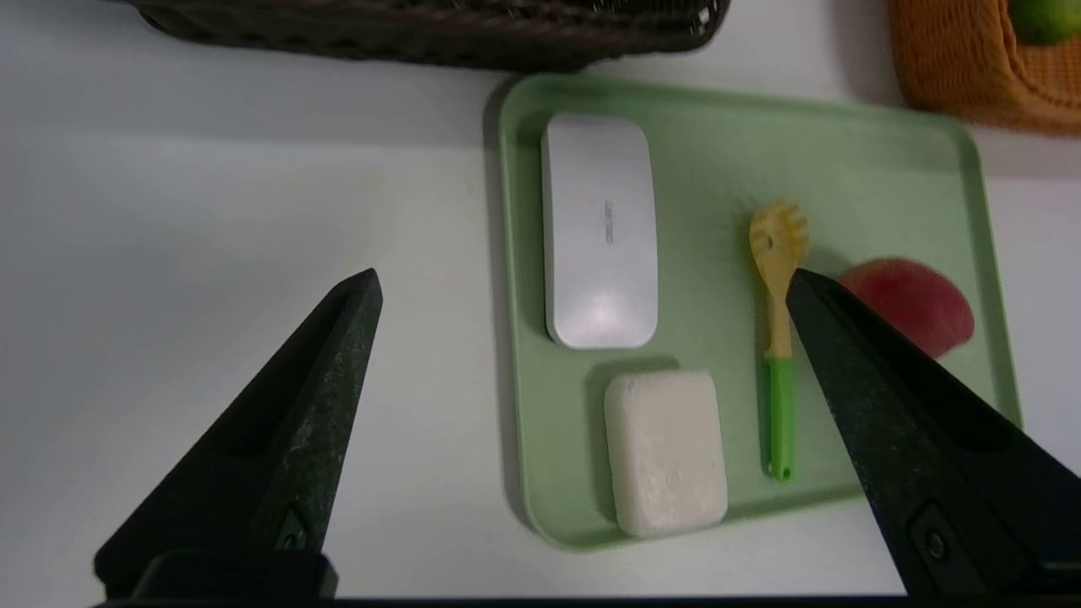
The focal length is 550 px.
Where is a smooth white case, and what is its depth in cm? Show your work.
Pixel: (594, 149)
Edge pixels: (597, 115), (603, 348)
Apparent span = √((603 − 597)² + (348 − 115)²) = 233 px
Real span ≈ 12.8 cm
Distance = focal length × real span ÷ apparent span = 550 × 12.8 ÷ 233 = 30.2 cm
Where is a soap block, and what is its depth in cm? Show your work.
Pixel: (662, 419)
Edge pixels: (656, 372), (675, 533)
Apparent span = √((675 − 656)² + (533 − 372)²) = 162 px
Real span ≈ 8.5 cm
Distance = focal length × real span ÷ apparent span = 550 × 8.5 ÷ 162 = 28.9 cm
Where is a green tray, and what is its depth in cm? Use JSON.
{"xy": [876, 167], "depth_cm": 39.8}
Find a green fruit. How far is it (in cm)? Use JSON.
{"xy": [1037, 26], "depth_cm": 39.2}
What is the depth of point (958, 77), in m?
0.368
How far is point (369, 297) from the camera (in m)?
0.115
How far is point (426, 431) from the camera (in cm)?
28.4
